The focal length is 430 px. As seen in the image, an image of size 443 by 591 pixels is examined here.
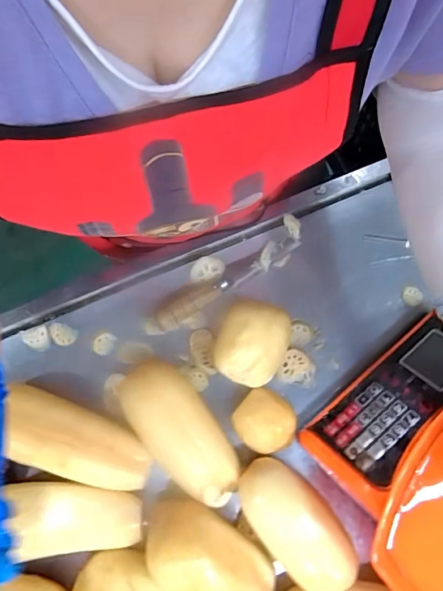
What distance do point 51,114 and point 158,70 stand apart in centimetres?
6.3

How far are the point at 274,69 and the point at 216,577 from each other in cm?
42.4

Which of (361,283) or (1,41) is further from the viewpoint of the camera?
(361,283)

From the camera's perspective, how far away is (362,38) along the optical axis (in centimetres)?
21.6

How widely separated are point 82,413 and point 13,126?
13.43 inches

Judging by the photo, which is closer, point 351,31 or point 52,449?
point 351,31

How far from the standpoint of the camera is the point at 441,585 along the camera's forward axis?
411 mm

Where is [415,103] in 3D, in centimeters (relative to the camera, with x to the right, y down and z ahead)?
(15.5, -15.4, 34.3)

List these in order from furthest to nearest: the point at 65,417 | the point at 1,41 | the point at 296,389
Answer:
the point at 296,389 > the point at 65,417 > the point at 1,41

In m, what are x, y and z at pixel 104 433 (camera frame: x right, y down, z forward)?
(-0.127, 0.149, 0.469)

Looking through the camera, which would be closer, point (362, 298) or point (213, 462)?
point (213, 462)

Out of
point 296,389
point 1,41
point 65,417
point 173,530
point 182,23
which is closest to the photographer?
point 1,41

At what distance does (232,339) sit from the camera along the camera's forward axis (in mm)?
477

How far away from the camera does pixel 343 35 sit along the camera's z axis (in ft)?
0.705

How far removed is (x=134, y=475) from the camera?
451 millimetres

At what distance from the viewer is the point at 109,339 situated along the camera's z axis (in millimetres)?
517

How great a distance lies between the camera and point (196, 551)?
0.407 meters

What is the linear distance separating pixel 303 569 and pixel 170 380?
21.9 centimetres

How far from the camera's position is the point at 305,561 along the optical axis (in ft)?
1.357

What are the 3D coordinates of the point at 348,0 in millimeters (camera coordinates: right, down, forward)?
(60, -140, 202)

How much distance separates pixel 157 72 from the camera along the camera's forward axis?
23.4 centimetres

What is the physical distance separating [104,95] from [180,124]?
0.138 feet

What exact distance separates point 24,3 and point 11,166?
81mm
